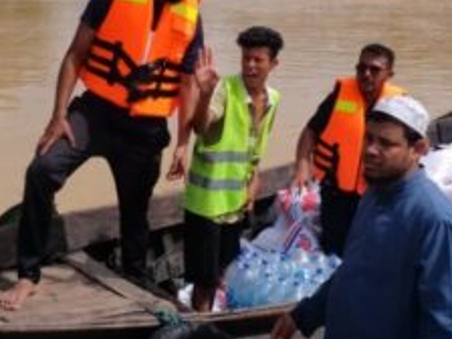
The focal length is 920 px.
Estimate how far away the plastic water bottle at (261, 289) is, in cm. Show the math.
Edges: (264, 272), (261, 306)
Actual size ≈ 15.9 cm
Apparent size = √((264 − 261)² + (306 − 272)²) = 34 px
Depth = focal length × actual size / apparent size = 920 × 15.9 / 34 = 430.2 cm
